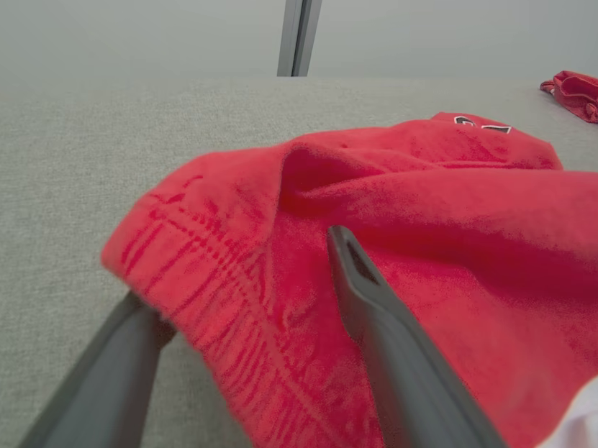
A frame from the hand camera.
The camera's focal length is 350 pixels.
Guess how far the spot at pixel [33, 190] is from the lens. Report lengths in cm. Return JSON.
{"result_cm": 19.8}
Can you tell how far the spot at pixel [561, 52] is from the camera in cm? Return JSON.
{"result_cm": 82.2}
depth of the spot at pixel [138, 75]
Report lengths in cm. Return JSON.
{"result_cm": 61.2}
